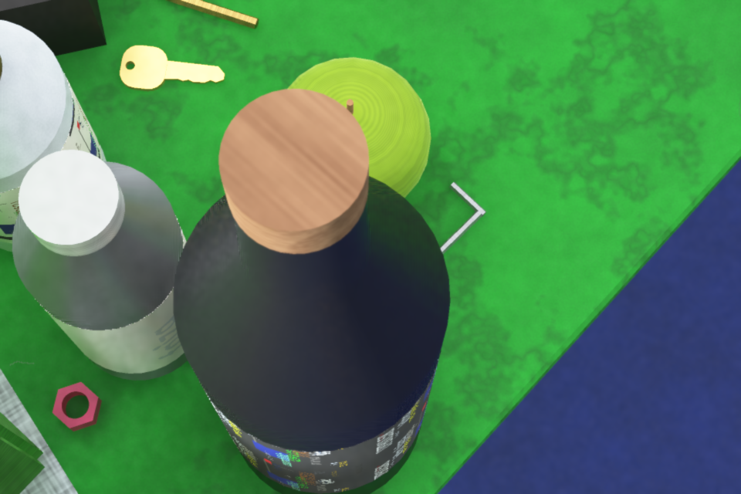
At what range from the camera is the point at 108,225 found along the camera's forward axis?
1.466 feet

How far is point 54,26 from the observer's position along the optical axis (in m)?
0.600

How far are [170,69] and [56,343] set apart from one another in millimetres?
123

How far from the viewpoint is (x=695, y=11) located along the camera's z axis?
0.634 metres

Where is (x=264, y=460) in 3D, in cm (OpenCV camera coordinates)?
(-3.5, 6.9, 48.5)

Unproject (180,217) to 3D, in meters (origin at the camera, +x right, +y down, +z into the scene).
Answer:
(-0.078, -0.012, 0.608)

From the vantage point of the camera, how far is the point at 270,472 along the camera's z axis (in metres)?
0.513

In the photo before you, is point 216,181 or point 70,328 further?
point 216,181

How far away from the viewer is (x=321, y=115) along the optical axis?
0.300m

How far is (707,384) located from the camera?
1468 millimetres

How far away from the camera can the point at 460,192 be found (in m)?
0.609

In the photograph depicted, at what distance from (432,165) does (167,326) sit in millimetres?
143

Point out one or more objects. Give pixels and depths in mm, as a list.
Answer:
- key (162, 69): 622 mm

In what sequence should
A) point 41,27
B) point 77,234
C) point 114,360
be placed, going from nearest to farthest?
point 77,234, point 114,360, point 41,27

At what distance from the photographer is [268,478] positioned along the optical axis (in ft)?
1.791

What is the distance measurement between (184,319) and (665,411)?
1.124m

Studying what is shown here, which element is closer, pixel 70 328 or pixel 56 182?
pixel 56 182

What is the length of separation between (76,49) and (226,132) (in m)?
0.345
